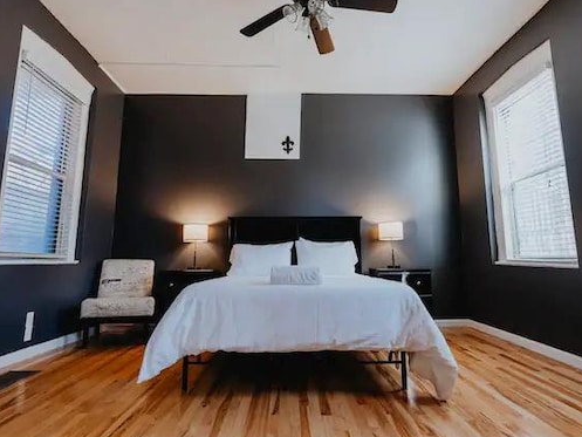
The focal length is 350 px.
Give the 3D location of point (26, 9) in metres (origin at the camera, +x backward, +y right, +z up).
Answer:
(-2.83, -2.12, 1.68)

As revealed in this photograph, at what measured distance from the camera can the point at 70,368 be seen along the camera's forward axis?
2693mm

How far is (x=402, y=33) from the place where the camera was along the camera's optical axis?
333 centimetres

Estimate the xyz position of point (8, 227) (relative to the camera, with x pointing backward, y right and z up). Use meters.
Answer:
(-2.82, -2.22, -0.07)

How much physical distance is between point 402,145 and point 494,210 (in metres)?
1.39

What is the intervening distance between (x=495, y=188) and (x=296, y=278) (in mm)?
2685

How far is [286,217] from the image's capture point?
4.35m

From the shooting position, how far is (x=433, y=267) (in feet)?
14.3

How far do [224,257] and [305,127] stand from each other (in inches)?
77.5

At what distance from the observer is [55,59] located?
3196 mm

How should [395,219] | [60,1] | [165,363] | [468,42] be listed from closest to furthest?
[165,363], [60,1], [468,42], [395,219]

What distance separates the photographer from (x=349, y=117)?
4.61 meters

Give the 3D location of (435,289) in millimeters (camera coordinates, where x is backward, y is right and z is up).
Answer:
(-4324, 1781, -878)

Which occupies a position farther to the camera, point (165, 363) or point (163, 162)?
point (163, 162)

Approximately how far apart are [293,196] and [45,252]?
2655 mm

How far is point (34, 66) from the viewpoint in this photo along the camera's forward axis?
117 inches

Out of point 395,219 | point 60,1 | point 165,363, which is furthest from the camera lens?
point 395,219

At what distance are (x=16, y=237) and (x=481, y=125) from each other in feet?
15.5

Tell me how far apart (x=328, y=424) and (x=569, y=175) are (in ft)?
8.59

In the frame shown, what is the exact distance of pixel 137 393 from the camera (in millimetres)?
2189

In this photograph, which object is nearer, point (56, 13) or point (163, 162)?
point (56, 13)

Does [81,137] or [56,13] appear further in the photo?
[81,137]

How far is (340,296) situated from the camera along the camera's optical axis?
214cm
